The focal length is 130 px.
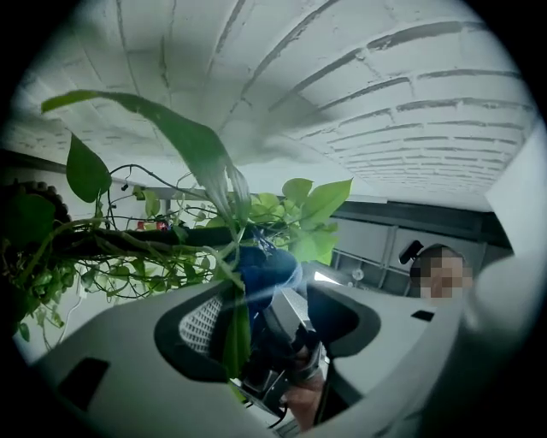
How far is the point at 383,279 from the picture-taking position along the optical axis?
1770mm

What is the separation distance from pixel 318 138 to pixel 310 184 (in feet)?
0.709

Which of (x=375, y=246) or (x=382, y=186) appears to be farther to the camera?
(x=375, y=246)

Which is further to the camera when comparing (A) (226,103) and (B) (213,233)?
(B) (213,233)

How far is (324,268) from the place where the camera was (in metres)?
2.814

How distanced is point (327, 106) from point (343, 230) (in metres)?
2.352

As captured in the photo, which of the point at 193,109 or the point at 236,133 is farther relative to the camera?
the point at 236,133

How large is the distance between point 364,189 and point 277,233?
1.011m

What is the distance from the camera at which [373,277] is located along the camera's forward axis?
1.935 metres

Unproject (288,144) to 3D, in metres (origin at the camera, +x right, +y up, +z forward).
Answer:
(0.051, 0.246, 0.388)

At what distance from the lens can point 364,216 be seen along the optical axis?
2.052 metres

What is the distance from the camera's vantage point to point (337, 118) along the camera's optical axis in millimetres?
226

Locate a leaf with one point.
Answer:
(236, 329)

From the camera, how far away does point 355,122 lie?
8.80 inches

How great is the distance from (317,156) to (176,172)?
0.941 metres

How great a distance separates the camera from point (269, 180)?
1.033m

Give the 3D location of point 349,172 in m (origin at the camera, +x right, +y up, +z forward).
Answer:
(0.407, 0.249, 0.608)

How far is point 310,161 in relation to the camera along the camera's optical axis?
0.527 meters
